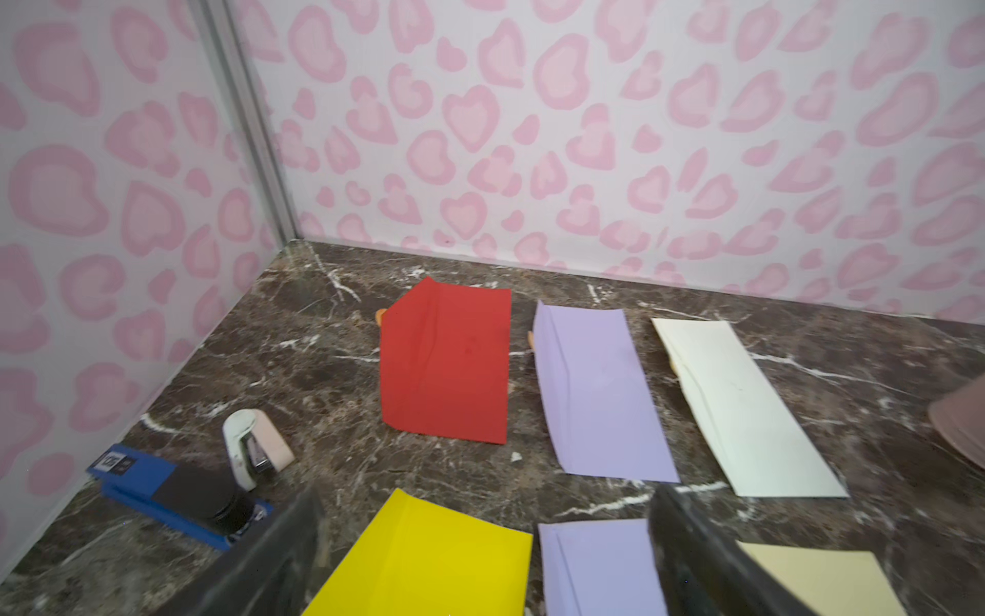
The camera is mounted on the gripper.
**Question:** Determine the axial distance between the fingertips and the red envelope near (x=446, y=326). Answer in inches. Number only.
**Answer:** 12.7

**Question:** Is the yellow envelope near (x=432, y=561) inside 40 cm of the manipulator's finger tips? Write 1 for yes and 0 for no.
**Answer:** 1

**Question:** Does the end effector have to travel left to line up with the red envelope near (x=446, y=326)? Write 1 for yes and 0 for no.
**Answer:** 1

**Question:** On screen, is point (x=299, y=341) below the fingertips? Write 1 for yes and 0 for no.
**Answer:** 0

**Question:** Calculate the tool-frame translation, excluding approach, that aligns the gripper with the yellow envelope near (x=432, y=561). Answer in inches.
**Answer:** left: 1.5 / down: 7.9

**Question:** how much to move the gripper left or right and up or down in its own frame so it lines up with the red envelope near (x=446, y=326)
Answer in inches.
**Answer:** left: 1.8 / down: 5.2

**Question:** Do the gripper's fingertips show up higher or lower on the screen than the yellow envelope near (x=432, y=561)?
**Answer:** higher

